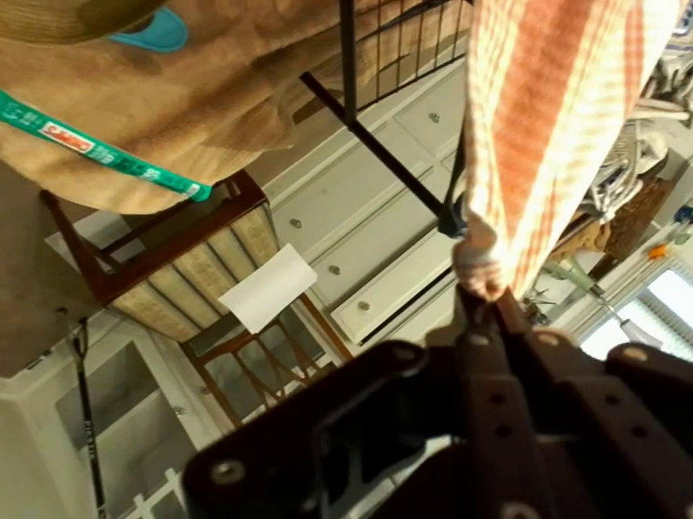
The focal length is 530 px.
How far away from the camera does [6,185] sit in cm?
143.2

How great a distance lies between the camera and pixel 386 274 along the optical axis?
1827 mm

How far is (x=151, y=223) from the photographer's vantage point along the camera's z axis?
1.703m

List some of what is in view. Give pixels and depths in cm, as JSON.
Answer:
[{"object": "bright cloth", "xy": [553, 129], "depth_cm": 14.9}]

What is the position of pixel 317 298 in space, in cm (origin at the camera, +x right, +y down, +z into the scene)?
(-10.1, 13.7, 188.7)

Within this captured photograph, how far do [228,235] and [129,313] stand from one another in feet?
1.101

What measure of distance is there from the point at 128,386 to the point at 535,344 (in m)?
2.177

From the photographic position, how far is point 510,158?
0.493ft

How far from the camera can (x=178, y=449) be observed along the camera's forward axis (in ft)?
6.364

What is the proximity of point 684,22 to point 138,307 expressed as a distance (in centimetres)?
139.6

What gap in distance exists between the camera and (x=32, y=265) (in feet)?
5.582

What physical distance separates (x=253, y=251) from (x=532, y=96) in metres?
1.477

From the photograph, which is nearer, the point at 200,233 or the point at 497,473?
the point at 497,473

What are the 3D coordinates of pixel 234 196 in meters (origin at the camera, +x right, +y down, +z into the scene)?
(-0.303, -0.173, 1.474)

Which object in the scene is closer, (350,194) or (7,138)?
(7,138)

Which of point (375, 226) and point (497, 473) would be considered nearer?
point (497, 473)

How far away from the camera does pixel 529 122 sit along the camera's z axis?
0.491 feet

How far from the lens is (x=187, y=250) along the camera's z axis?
1427 millimetres
